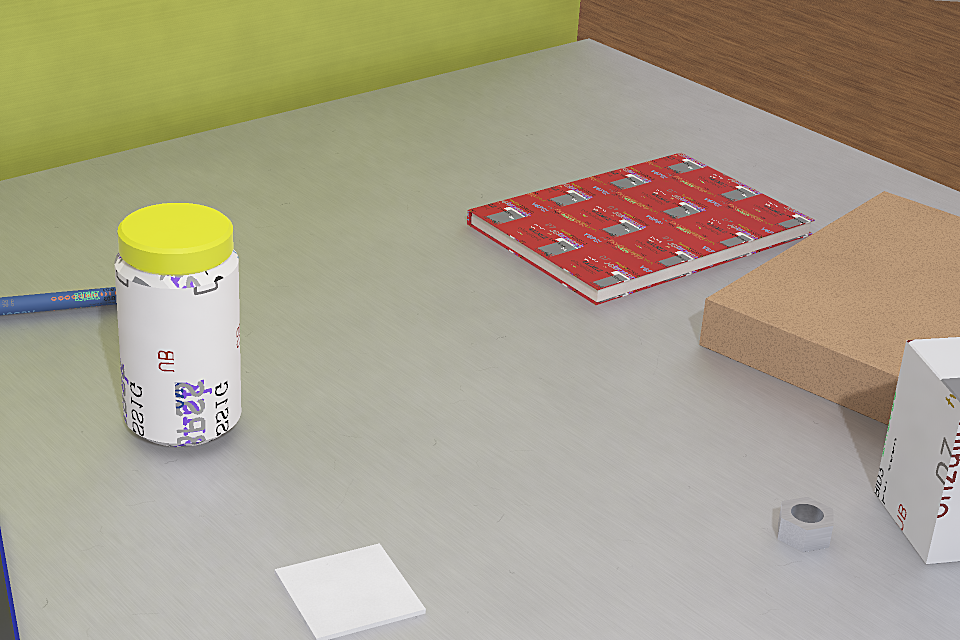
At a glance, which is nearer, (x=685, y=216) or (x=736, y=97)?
(x=685, y=216)

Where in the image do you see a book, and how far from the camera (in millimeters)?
(638, 226), 1098 millimeters

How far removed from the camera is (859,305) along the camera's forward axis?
3.176 feet

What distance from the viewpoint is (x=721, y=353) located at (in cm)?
97.3

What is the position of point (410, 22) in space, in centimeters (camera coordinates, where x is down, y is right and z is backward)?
(-24.9, -5.8, -135.8)

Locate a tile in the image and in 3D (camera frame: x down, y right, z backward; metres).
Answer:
(349,592), at (0.127, -0.061, -0.753)

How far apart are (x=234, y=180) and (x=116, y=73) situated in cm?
12.8

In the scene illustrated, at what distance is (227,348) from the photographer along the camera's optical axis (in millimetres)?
838

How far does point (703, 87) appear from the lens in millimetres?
1374

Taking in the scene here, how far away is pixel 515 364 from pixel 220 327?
0.650 feet

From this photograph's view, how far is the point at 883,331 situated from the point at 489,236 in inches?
11.14

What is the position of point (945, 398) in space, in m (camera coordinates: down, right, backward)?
(0.037, 0.222, -0.772)

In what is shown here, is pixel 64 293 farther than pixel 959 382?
Yes

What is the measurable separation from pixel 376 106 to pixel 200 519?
0.566m

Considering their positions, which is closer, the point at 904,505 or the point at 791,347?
the point at 904,505

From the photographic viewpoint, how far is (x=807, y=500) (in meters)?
0.820

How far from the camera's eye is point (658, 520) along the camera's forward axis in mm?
821

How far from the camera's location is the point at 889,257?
3.372 ft

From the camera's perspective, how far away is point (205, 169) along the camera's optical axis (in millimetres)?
1169
